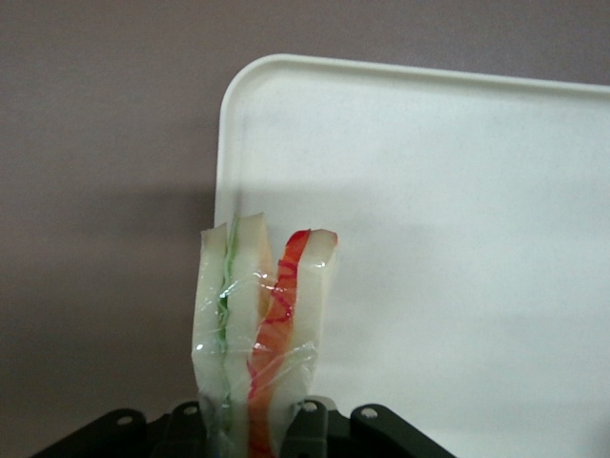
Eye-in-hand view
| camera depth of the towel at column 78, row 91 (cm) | Towel not visible. |
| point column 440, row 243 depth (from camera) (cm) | 22.5 |
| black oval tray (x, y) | Black oval tray not found. |
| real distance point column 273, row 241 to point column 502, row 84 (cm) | 16.0 |
